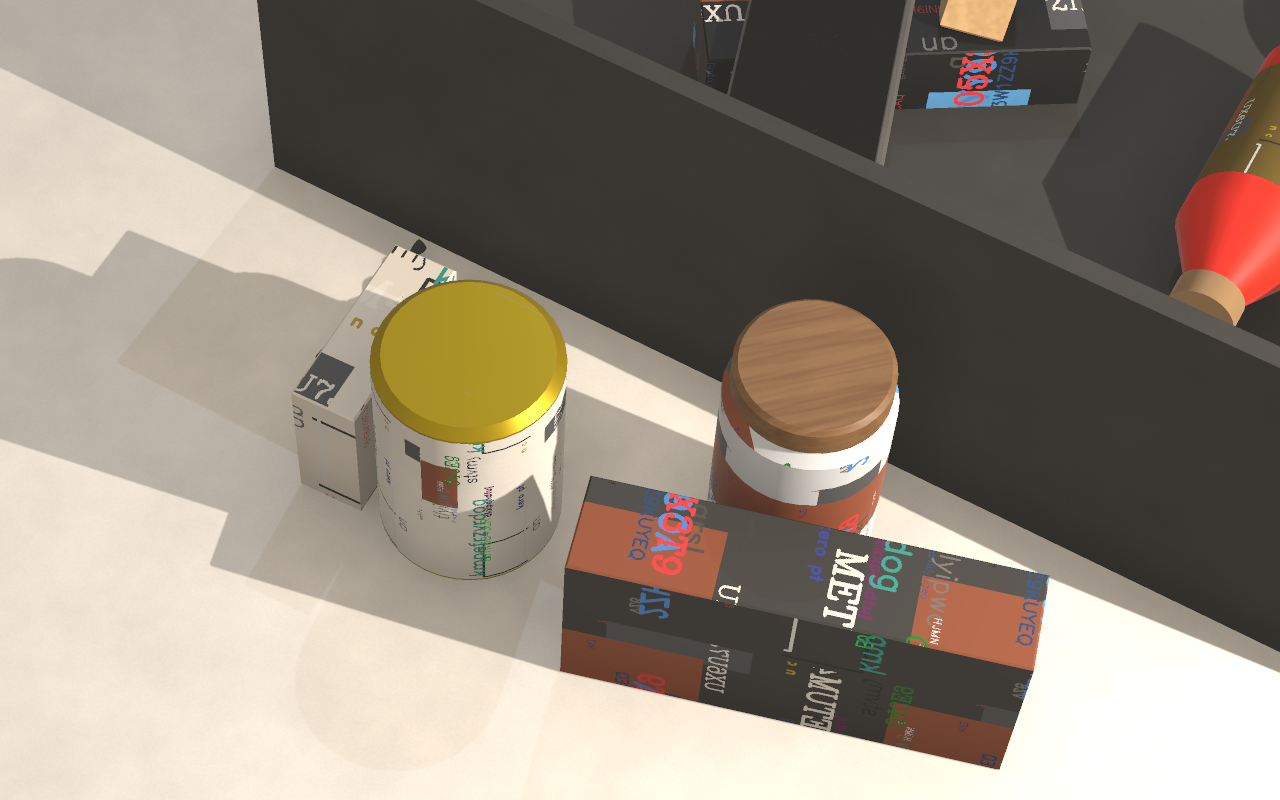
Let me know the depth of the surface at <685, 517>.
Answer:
1.027 m.
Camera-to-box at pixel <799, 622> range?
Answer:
1.008 m.
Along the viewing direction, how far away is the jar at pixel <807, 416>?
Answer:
0.992 m.
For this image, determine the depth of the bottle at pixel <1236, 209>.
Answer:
1.151 m.
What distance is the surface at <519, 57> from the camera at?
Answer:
1.061 m.
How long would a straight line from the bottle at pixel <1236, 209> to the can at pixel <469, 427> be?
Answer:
0.352 m.
